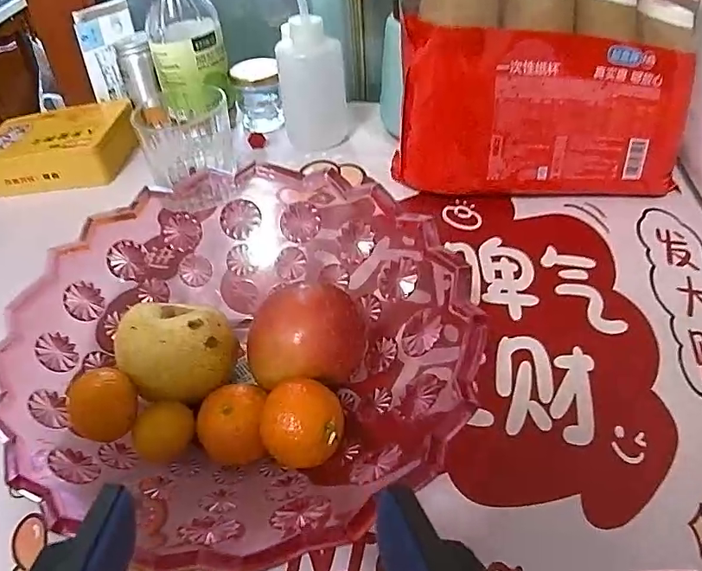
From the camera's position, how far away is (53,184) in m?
0.480

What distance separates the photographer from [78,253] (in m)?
0.321

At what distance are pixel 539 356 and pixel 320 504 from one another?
0.614ft

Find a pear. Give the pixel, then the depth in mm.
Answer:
[174, 350], 268 mm

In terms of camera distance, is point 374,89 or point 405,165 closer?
point 405,165

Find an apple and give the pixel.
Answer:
(308, 335)

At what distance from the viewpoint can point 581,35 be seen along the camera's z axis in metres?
0.351

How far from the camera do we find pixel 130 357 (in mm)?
269

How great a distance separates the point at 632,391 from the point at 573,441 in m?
0.065

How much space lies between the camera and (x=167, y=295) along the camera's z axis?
351 millimetres

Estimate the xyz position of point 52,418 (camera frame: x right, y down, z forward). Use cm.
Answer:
(-16.4, 7.1, 25.1)

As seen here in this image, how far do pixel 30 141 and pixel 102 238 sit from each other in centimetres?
25.3

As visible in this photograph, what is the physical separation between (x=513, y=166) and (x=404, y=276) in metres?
0.175

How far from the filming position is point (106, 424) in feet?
0.808

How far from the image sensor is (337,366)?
273 mm

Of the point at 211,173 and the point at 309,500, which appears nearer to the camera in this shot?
the point at 309,500

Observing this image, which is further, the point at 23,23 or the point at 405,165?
the point at 23,23

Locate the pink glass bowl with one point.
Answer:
[168,523]

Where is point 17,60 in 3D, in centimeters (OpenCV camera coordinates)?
(-104.3, -79.4, 138.1)

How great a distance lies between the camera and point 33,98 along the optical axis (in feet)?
4.875
